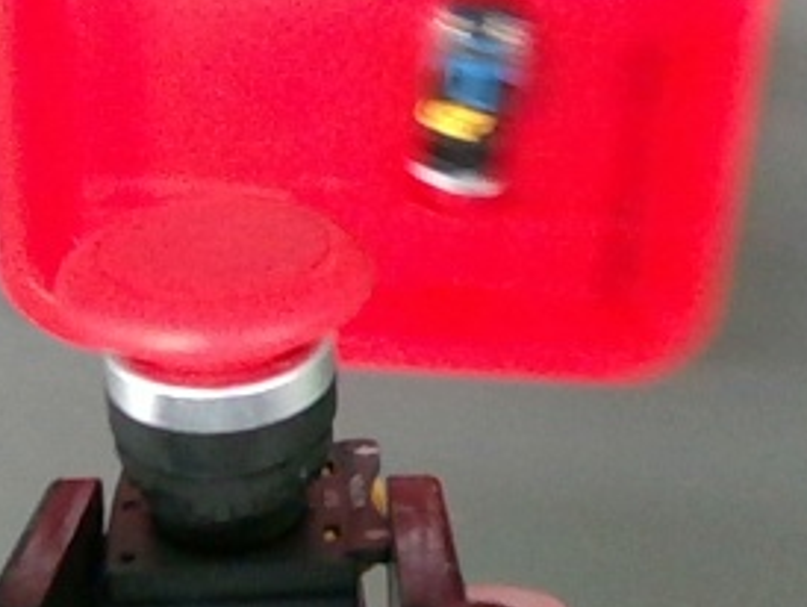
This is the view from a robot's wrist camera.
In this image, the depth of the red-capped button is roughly 137mm.
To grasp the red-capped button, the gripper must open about 37mm.
